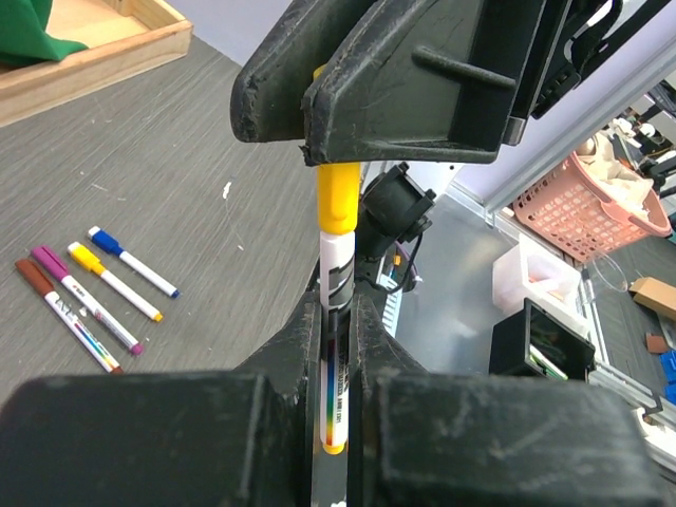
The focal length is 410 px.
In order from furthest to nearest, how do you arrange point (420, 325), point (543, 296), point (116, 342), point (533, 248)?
1. point (533, 248)
2. point (543, 296)
3. point (420, 325)
4. point (116, 342)

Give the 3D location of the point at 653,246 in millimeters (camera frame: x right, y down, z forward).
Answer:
(3013, -84, 3914)

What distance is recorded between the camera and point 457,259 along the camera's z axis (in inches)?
28.58

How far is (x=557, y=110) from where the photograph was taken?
2.369 feet

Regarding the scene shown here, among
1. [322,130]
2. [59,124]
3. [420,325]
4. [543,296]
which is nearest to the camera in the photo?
[322,130]

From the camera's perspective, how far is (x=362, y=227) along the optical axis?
1.855 feet

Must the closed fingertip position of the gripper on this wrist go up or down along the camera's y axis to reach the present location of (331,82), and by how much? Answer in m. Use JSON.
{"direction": "up", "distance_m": 0.050}

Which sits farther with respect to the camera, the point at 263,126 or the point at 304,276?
the point at 304,276

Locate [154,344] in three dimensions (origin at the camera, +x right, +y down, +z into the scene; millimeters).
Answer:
(-179, 87, 402)

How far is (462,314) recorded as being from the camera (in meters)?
0.652

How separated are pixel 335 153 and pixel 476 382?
58 mm

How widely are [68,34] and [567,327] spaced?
836 millimetres

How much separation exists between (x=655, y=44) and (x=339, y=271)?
77.5 centimetres

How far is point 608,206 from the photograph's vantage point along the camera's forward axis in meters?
0.798

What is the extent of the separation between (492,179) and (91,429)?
35.03 inches

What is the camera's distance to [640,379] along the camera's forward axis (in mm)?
2479

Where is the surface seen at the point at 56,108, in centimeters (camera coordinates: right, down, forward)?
(-33.8, -17.7, 49.1)

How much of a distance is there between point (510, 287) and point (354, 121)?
653 millimetres

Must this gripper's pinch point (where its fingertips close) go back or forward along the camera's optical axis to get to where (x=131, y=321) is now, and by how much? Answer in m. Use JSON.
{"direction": "forward", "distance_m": 0.253}

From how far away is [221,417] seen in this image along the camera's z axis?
0.033m

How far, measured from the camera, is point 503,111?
0.409ft

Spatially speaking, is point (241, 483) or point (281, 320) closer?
point (241, 483)

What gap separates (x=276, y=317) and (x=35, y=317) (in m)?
0.232

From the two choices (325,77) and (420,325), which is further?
(420,325)

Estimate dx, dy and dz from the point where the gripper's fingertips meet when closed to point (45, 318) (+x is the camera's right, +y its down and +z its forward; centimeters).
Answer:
(-26.0, 4.0, 21.8)

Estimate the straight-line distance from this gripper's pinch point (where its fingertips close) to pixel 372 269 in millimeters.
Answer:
446

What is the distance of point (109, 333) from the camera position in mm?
387
